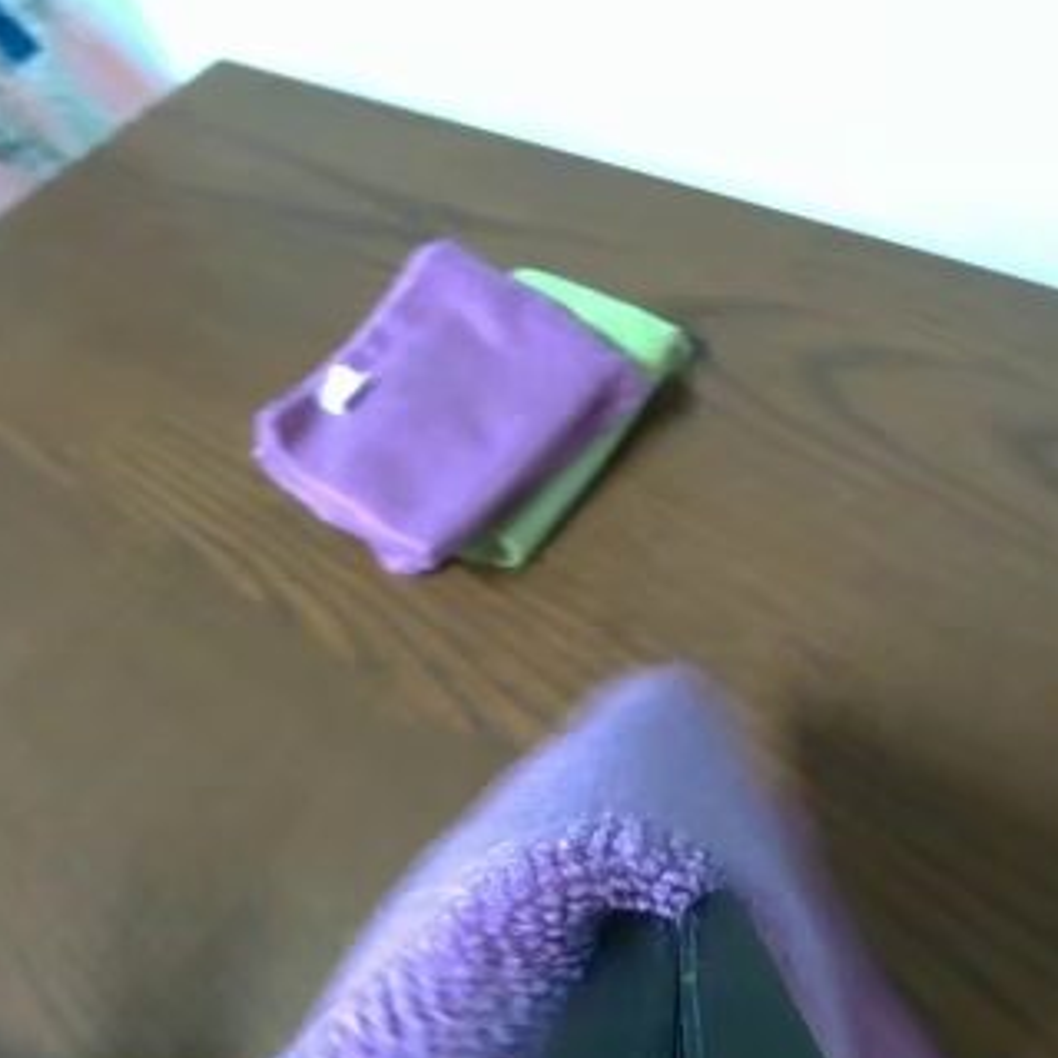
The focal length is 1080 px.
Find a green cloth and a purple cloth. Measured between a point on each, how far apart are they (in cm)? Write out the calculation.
Green cloth: at (641, 333), depth ≈ 53.0 cm
Purple cloth: at (499, 386), depth ≈ 49.6 cm
Difference across the image ≈ 7.3 cm
Depth difference = 53.0 − 49.6 = 3.4 cm
Distance = √(difference across the image² + depth difference²) = √(7.3² + 3.4²) = 8.1 cm
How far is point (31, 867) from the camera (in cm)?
44.5
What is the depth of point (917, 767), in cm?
40.6
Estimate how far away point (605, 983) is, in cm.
7.5
